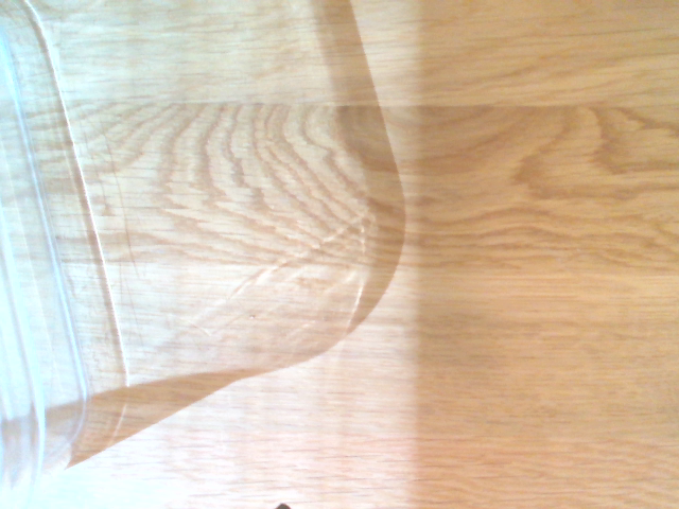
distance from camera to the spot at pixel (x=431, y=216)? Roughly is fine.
roughly 9 inches
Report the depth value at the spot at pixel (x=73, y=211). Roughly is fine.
roughly 9 inches
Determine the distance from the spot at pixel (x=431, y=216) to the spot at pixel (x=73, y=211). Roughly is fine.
roughly 5 inches
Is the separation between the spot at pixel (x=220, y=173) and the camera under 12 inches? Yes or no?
yes
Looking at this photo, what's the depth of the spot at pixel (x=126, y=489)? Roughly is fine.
roughly 10 inches
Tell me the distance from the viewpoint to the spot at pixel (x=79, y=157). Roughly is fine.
roughly 9 inches
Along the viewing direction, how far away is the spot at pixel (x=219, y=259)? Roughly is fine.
roughly 9 inches
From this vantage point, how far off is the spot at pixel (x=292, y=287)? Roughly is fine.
roughly 9 inches
